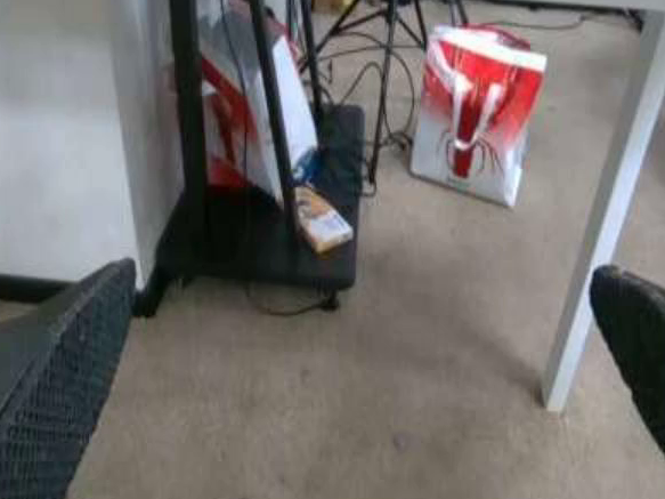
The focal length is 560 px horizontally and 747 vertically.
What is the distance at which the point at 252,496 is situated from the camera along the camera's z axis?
85.9cm

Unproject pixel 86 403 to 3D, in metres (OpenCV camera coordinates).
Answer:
(-0.042, 0.020, 0.093)

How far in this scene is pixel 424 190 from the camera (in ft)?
5.008

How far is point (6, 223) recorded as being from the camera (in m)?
1.047

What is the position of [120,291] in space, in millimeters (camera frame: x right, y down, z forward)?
(-41, 6, 104)

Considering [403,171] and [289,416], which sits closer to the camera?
[289,416]

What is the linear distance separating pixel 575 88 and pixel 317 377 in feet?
5.117

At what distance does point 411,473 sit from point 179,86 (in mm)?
665

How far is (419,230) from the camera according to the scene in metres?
1.395

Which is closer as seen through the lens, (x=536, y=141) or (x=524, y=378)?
(x=524, y=378)

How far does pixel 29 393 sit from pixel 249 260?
3.518 feet

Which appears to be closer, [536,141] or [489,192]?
[489,192]

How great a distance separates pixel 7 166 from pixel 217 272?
415 millimetres

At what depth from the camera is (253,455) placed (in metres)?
0.912

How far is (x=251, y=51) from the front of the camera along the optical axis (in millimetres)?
1081

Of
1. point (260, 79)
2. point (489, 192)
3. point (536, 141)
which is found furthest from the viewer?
point (536, 141)

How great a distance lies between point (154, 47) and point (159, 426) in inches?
21.27

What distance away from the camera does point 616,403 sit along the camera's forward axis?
3.407ft

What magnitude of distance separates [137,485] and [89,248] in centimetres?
38.4

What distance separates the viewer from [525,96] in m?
1.364

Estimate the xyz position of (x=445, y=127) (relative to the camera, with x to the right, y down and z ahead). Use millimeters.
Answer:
(293, -238, 1459)

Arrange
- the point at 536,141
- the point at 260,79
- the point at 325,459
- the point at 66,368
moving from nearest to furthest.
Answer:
the point at 66,368 → the point at 325,459 → the point at 260,79 → the point at 536,141

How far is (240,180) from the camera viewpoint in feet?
4.283
